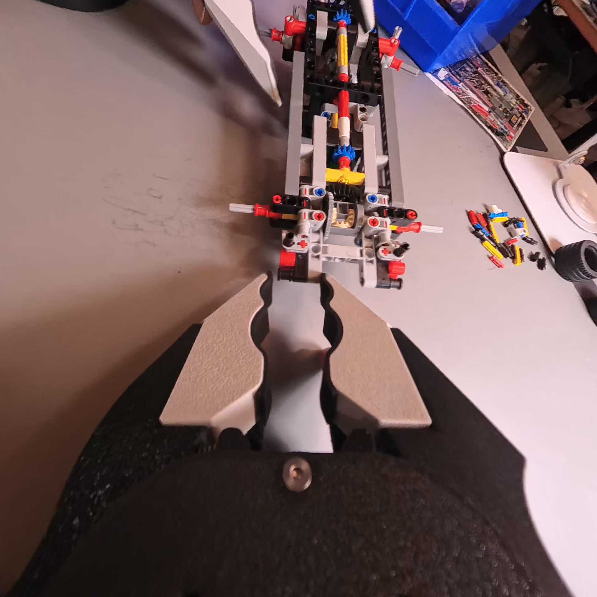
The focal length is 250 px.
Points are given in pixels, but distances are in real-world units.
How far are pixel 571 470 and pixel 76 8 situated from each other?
0.501m

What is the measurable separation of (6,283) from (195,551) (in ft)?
0.496

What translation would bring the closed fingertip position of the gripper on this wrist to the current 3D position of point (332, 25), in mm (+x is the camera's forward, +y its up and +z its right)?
(27, 182, 25)

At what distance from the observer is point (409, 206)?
0.765 feet

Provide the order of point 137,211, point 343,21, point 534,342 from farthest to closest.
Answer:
point 534,342 > point 343,21 > point 137,211

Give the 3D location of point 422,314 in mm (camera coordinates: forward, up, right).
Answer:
(195, -12, 96)

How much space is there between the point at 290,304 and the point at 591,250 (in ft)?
1.132

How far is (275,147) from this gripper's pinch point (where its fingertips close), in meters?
0.119

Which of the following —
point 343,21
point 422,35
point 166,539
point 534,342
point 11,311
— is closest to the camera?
point 166,539

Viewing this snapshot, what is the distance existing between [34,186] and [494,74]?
63.0cm

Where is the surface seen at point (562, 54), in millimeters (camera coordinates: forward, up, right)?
(1180, 1149, 1244)

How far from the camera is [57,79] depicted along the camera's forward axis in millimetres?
159

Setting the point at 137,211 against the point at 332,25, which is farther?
the point at 332,25

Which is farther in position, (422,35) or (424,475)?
(422,35)

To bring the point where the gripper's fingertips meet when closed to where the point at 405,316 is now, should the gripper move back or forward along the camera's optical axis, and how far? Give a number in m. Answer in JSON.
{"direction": "forward", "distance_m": 0.037}

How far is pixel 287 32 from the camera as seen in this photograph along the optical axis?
0.600ft

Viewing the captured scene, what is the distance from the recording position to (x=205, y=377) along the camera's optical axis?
74 millimetres

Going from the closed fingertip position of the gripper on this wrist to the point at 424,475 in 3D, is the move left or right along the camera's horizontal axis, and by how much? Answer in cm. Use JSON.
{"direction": "right", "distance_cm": 2.5}

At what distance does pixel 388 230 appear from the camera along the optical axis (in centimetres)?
14.3

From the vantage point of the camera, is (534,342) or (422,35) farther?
(422,35)

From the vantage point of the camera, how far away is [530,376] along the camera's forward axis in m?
0.212

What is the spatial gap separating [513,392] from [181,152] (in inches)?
12.11

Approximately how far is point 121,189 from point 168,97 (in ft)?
0.291

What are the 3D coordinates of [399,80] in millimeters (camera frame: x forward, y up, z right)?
(304, 264, 122)

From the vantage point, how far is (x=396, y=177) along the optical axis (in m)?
0.156

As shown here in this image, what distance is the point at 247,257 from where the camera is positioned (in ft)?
0.534

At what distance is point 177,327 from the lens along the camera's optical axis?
13.6 centimetres
